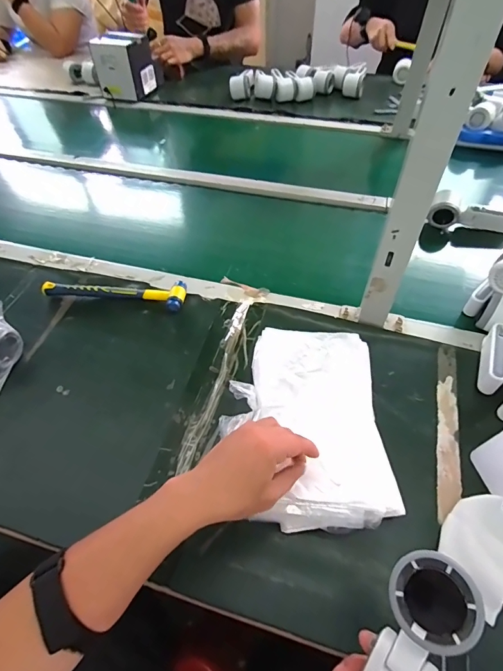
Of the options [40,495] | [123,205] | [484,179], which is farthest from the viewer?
[123,205]

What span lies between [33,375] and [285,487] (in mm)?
423

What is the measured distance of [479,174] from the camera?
1019 millimetres

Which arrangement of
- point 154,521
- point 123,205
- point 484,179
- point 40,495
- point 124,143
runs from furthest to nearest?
point 123,205, point 124,143, point 484,179, point 40,495, point 154,521

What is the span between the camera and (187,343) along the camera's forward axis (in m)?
0.59

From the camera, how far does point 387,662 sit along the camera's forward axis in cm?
26.1

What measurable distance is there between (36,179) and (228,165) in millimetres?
938

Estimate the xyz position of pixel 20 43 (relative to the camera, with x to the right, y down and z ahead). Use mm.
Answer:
(-1012, -1279, 1650)

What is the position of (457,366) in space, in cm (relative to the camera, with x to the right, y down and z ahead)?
(30.1, 4.5, 54.9)

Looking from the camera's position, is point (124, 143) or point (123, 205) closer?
point (124, 143)

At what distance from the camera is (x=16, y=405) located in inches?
21.10

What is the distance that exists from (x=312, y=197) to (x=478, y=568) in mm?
720

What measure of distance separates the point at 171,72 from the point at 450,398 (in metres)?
1.34

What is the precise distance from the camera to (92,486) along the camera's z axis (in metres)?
0.47

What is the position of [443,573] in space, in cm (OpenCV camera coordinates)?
(13.2, 16.5, 26.0)

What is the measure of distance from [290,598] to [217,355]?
1.041ft

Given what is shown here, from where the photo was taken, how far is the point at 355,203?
820 millimetres

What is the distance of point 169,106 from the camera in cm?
114.8

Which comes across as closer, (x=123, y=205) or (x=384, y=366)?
(x=384, y=366)

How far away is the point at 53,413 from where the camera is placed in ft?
1.75

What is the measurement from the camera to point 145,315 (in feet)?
2.06

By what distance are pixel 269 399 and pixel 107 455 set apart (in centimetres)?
22.5

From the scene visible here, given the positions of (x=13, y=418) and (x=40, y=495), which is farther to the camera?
(x=13, y=418)
